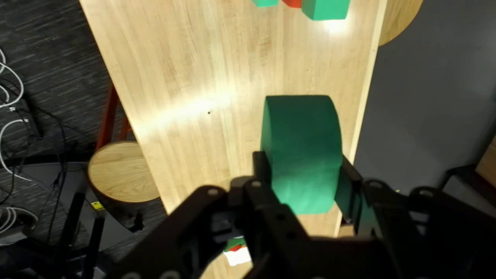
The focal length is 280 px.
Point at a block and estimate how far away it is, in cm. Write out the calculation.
Position in the image: (304, 143)
Edges: (302, 95), (302, 214)
Span in pixels = 214 − 95 = 119 px
Real span ≈ 6.6 cm
Depth = focal length × real span ÷ span in pixels = 280 × 6.6 ÷ 119 = 15.5 cm
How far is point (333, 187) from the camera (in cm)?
15.1
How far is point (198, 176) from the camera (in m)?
0.798
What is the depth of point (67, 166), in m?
1.635
